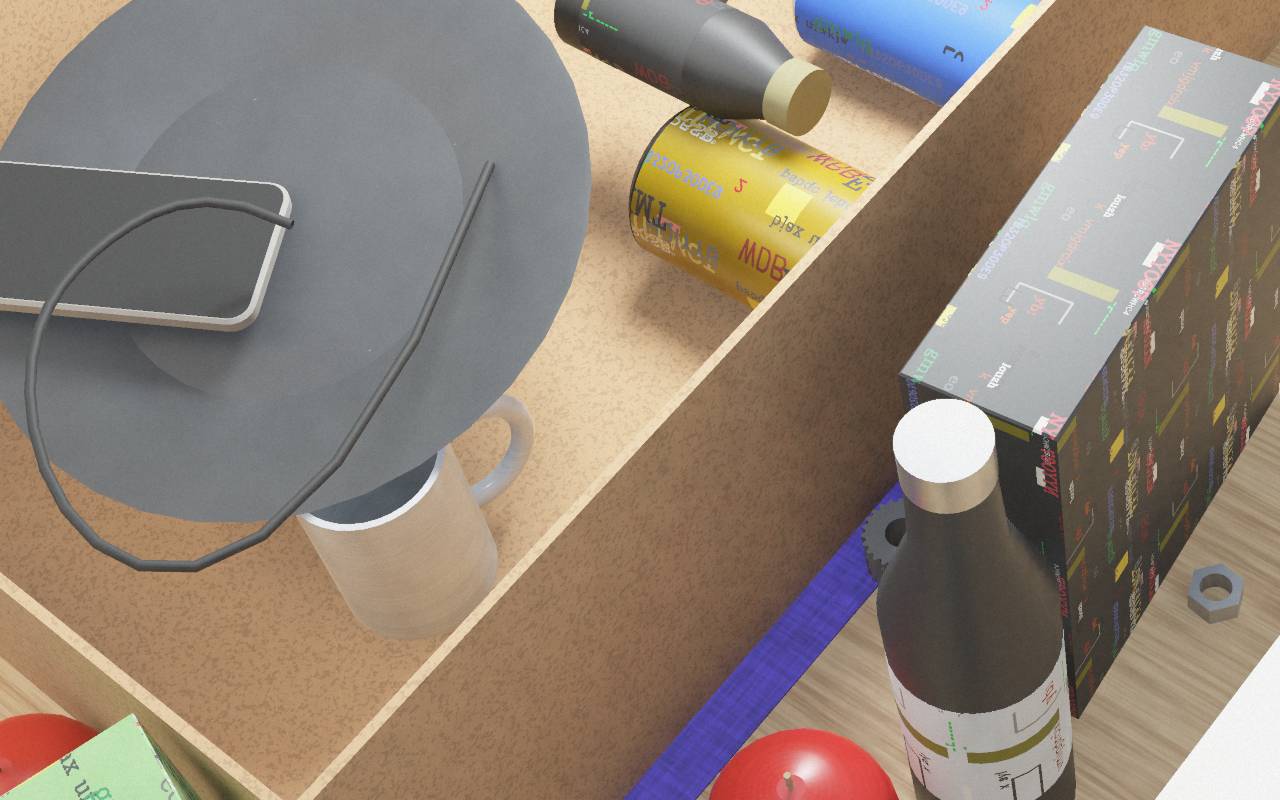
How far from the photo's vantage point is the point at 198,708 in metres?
0.937

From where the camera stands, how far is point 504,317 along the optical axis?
892 mm

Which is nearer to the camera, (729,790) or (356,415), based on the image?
(729,790)

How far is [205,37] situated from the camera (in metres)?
0.979

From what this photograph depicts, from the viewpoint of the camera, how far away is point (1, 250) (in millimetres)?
936

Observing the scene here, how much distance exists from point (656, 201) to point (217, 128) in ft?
0.625

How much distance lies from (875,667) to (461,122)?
281mm

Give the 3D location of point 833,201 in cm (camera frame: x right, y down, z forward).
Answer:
(8.0, -8.2, 93.3)

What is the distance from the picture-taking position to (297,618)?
953 mm

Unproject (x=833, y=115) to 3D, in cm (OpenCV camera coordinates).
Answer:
(9.1, -13.3, 106.1)

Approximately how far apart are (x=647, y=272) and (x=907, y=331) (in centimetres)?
18.1

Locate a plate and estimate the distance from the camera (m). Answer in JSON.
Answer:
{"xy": [352, 258], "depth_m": 0.928}

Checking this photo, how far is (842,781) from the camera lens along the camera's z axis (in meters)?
0.795

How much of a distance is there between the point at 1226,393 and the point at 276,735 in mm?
401

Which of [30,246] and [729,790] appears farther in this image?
[30,246]

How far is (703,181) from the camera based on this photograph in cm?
95.8

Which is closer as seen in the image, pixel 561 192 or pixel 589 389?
pixel 561 192

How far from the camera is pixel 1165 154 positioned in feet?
2.521
